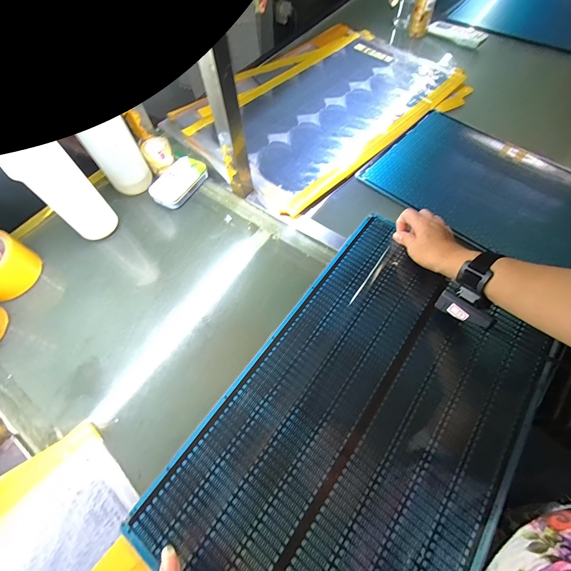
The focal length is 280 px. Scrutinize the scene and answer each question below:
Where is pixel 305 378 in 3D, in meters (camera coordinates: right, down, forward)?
(0.026, 0.125, 0.376)

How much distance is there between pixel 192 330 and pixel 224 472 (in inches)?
7.30

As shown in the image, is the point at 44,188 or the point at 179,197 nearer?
the point at 44,188

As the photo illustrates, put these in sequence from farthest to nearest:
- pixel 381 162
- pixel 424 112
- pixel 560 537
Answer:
pixel 424 112
pixel 381 162
pixel 560 537

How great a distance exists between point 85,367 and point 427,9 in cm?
105.6

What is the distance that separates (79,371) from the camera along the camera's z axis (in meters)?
0.39

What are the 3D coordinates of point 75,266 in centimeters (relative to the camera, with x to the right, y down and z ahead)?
(-34.3, -3.1, 45.8)

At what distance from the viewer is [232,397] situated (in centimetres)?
36.8

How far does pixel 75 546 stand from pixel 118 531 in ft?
0.14

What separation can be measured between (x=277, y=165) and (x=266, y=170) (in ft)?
0.08

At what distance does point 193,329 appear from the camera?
1.354 ft

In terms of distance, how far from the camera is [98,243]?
479 millimetres

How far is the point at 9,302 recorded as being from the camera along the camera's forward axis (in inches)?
17.15

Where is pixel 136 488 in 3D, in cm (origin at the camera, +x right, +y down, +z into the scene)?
(-17.2, 23.4, 32.3)

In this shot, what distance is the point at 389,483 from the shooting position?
1.060ft

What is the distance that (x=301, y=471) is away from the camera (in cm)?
33.0

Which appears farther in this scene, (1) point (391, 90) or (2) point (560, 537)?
(1) point (391, 90)

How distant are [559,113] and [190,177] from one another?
1057mm

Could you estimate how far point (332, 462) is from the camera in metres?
0.34

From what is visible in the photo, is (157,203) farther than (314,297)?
Yes

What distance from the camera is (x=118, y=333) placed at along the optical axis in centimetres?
41.0

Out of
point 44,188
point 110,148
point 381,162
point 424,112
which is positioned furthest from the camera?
point 424,112

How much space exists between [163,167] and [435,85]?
629mm
